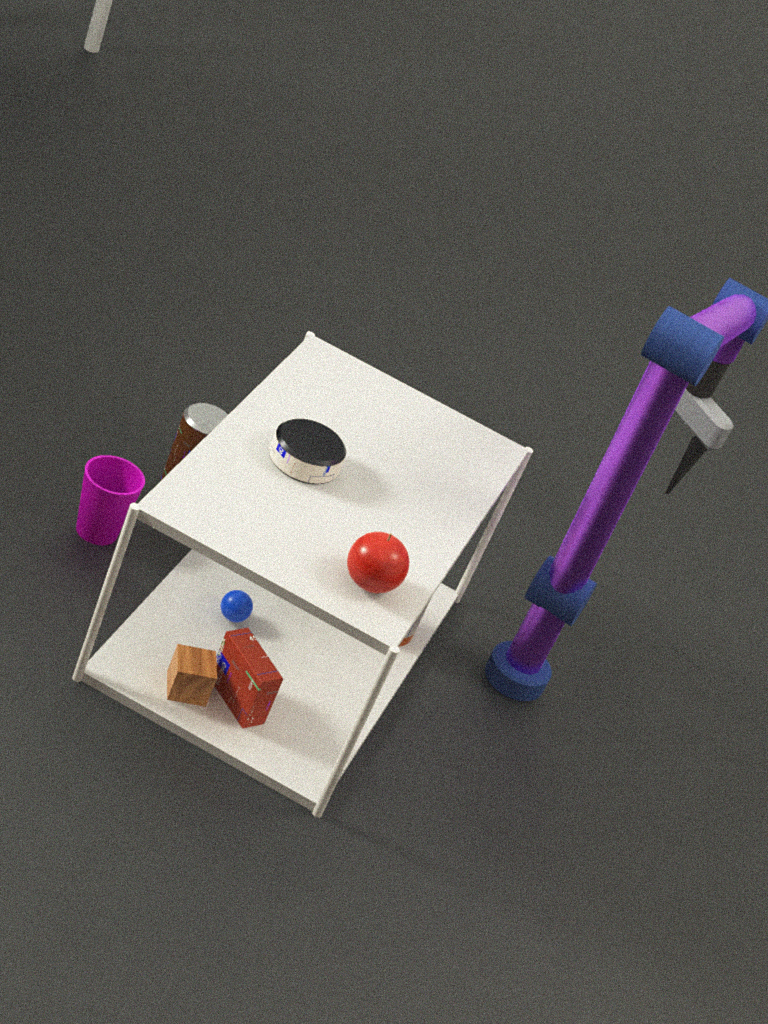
Prompt: What distance separates the cube at column 191, row 675 from the camera? I need it in meters.
Response: 2.09

Prompt: Along the viewing direction, how far away is the box at column 246, row 678? I need it in meters.
Response: 2.10

Prompt: Estimate the distance from the camera to the can at column 307, row 451. I need it in meters.
Response: 2.09

Prompt: Would you say the point at column 73, row 174 or the cup at column 107, row 497 is farther from the camera?
Response: point at column 73, row 174

Prompt: What's the range from the camera to the point at column 128, row 279? I need it in meters.
Response: 2.81

Prompt: distance from camera to the point at column 247, row 687? I need it in meters.
Response: 2.10

Prompt: Quick one: depth of the point at column 659, row 851? I need it in meters.
Response: 2.22

Prompt: what is distance of the point at column 439, row 844 to the camera
I need it in meters.
Response: 2.10

